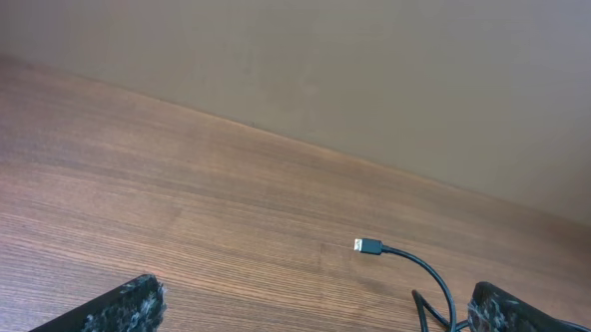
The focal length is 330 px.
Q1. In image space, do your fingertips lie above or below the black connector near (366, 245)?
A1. below

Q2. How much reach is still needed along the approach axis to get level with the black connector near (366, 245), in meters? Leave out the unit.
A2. 0.220

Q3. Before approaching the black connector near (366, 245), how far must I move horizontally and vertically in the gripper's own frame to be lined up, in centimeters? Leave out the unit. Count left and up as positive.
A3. [-5.2, -15.1]

